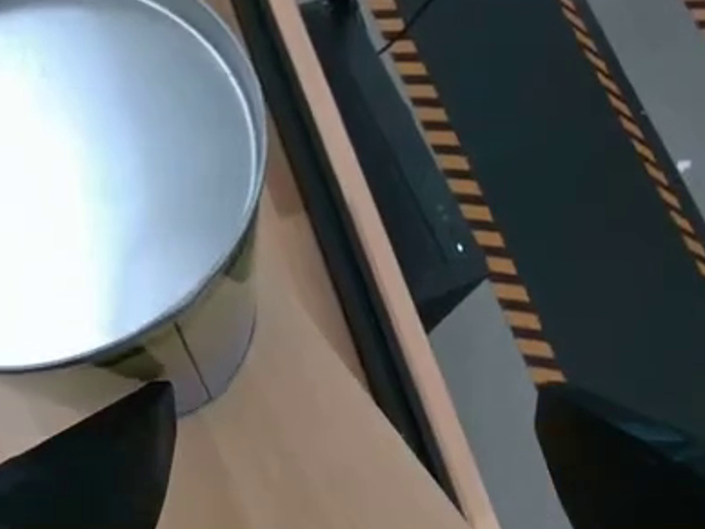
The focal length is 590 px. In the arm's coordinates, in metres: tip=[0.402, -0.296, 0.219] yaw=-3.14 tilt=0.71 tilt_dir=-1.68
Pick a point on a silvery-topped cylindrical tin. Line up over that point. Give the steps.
Silvery-topped cylindrical tin: at (13, 144)
Where the gripper would land: (321, 444)
Gap right in the picture ~ -0.073 m
Gap up in the picture ~ 0.053 m
Picture right, in the arm's axes = (cos(yaw), sin(yaw)) = (cos(-3.14), sin(-3.14)) = (-1.000, -0.002)
Picture up, in the arm's axes = (-sin(yaw), cos(yaw)) = (0.002, -1.000)
Move = gap right * picture right + gap up * picture up = -0.073 * (-1.000, -0.002) + 0.053 * (0.002, -1.000) = (0.073, -0.053) m
Goal = tip + move = (0.402, -0.296) + (0.073, -0.053) = (0.475, -0.349) m
Length of the move = sqrt(0.073**2 + (-0.053)**2) = 0.090 m
Lined up to begin with (within 0.02 m)? 0.090 >= 0.02, so no
